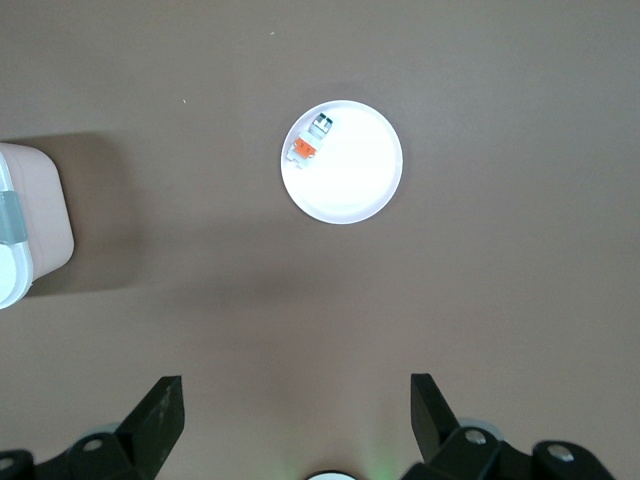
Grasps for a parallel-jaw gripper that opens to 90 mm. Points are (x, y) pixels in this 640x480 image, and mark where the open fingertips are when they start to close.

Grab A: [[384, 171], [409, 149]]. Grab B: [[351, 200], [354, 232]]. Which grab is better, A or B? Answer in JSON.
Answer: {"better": "B", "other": "slips"}

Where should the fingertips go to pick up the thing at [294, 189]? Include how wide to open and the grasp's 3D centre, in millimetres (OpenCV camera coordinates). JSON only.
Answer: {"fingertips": [[299, 109], [316, 166]], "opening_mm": 89, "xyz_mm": [-22, -157, 589]}

